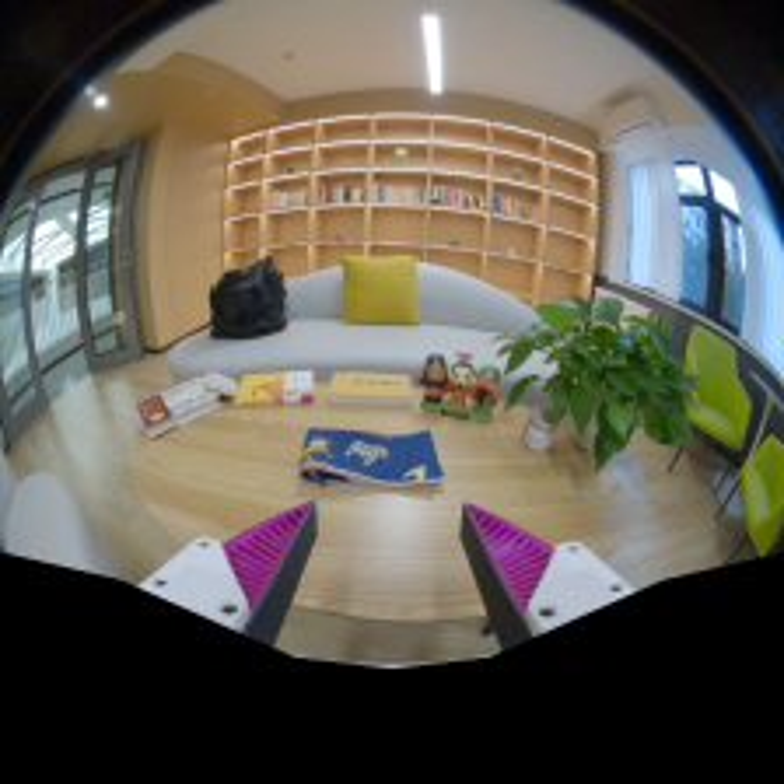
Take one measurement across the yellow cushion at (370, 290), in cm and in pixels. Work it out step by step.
Actual span ≈ 36.2 cm
Edges: (344, 290), (414, 290)
Apparent span = 414 - 344 = 70 px
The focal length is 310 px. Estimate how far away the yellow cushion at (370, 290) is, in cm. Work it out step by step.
Depth = focal length · actual span / apparent span = 310 · 36.2 / 70 = 160.3 cm
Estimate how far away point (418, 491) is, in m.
0.49
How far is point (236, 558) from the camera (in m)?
0.09
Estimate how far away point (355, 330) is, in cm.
142.4
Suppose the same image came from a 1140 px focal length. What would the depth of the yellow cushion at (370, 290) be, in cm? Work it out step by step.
Depth = focal length · actual span / apparent span = 1140 · 36.2 / 70 = 589.5 cm
